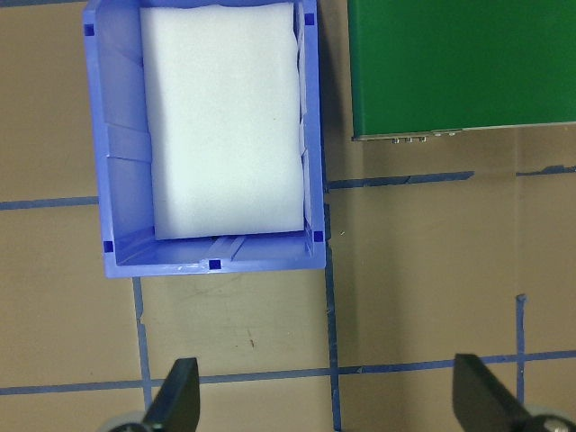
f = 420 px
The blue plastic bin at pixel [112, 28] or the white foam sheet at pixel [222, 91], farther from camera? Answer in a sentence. The white foam sheet is further.
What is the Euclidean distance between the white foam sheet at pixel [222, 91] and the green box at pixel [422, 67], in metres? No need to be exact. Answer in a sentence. It's about 0.22 m.
